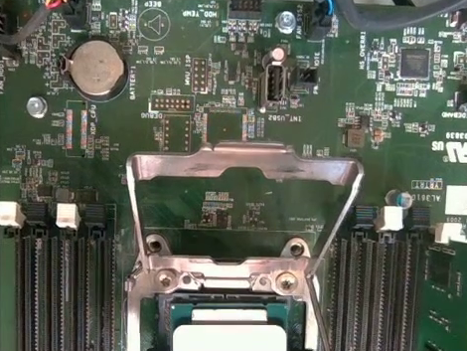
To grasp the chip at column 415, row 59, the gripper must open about 1.2 cm.
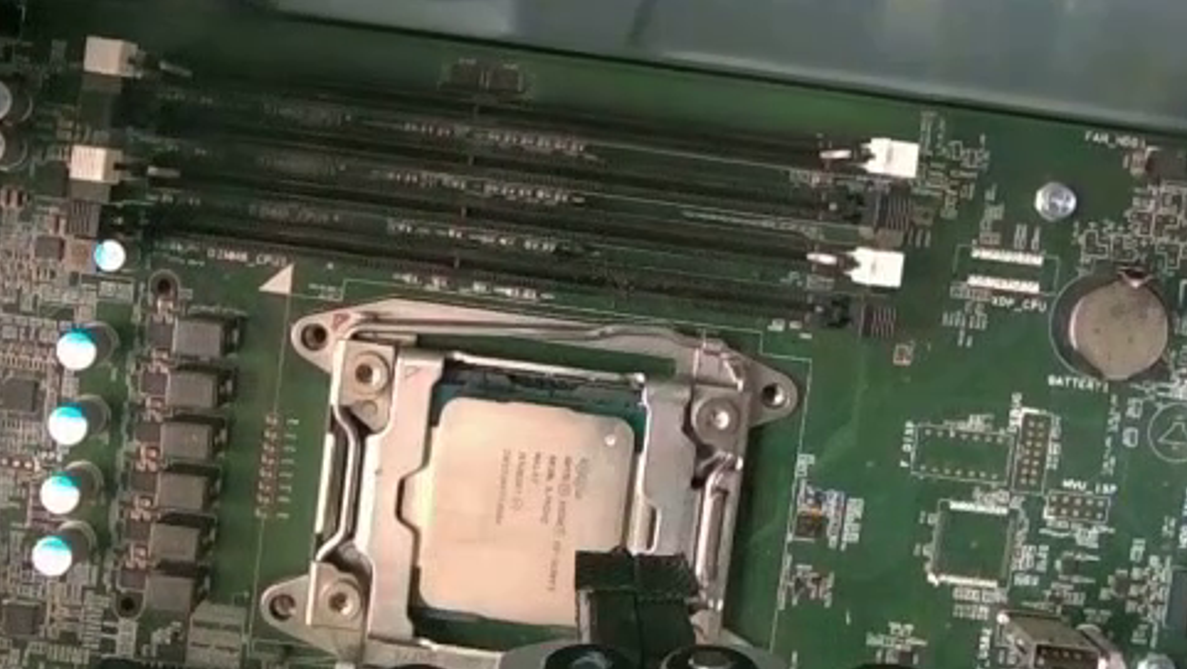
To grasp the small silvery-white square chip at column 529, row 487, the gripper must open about 4.3 cm.
